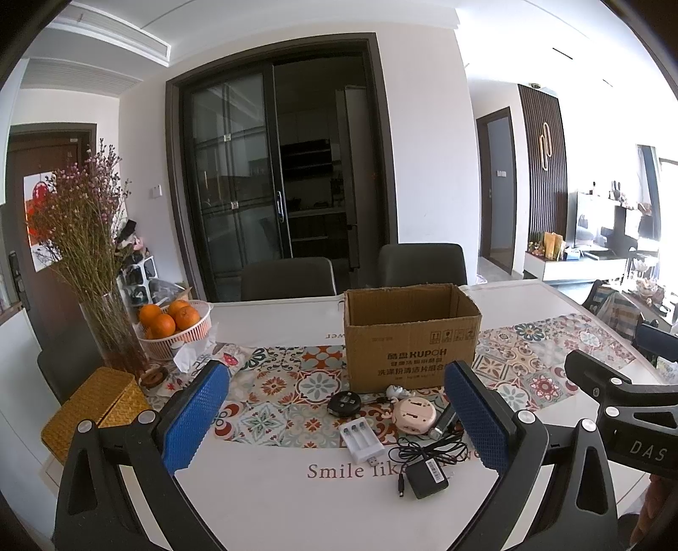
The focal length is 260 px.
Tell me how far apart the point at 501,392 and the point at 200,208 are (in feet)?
6.658

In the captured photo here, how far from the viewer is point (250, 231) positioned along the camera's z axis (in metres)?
1.779

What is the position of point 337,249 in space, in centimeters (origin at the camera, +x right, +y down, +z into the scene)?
(1.4, -54.7, 368.5)

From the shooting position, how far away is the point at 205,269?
1872 millimetres

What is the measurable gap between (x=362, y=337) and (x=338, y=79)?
294.2 centimetres

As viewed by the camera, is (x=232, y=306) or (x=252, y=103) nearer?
(x=232, y=306)

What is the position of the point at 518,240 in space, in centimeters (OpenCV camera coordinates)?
(216.6, -56.3, 251.1)

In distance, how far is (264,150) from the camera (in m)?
1.555

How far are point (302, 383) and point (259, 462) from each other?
0.650ft

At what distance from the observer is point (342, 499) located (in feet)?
0.872

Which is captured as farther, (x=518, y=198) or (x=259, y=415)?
(x=518, y=198)

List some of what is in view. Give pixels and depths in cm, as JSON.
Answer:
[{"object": "white battery charger", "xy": [361, 439], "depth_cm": 35.7}]

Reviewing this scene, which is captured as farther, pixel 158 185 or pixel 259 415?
pixel 158 185

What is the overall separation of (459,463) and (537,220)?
2998 millimetres

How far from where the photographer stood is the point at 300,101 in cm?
272.5

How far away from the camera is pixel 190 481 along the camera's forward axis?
27.6cm

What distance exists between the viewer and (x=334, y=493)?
276 millimetres

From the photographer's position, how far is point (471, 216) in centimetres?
156.4
